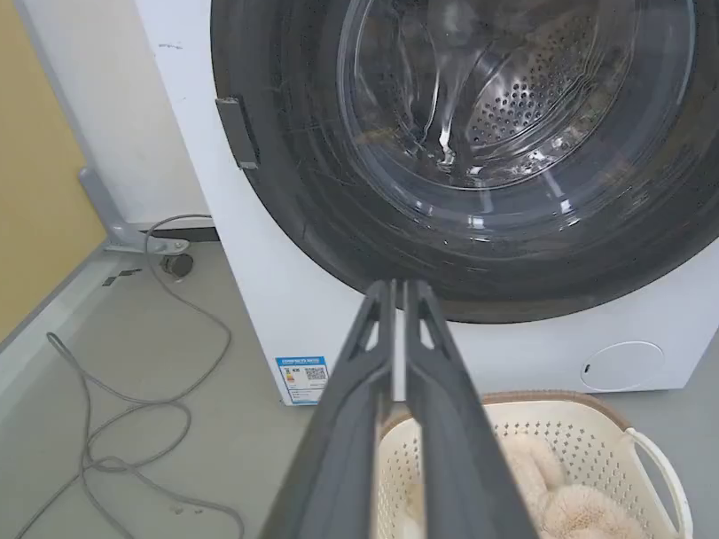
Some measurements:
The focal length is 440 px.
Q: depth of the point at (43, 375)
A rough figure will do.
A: About 87 cm.
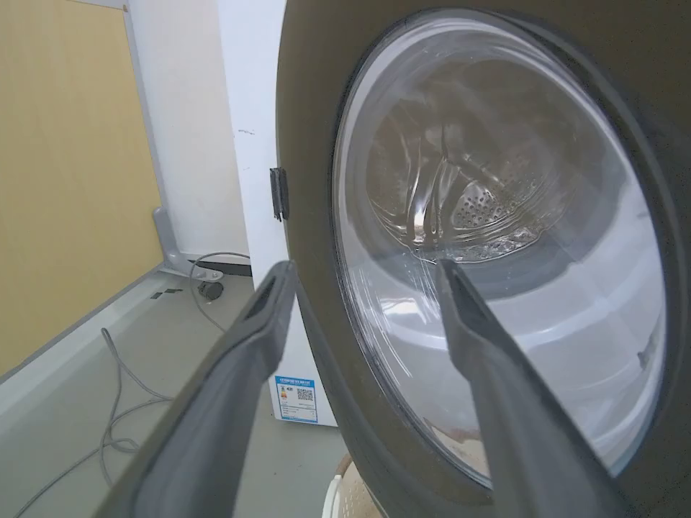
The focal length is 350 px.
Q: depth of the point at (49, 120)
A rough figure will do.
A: About 73 cm.
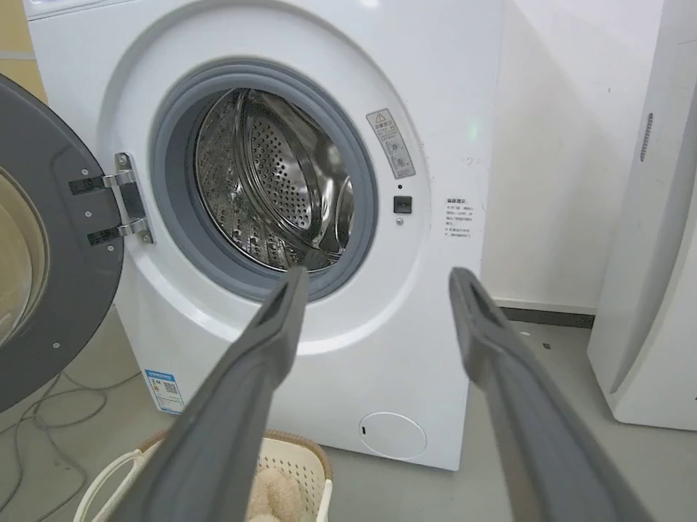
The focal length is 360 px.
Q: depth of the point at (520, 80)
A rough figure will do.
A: About 75 cm.
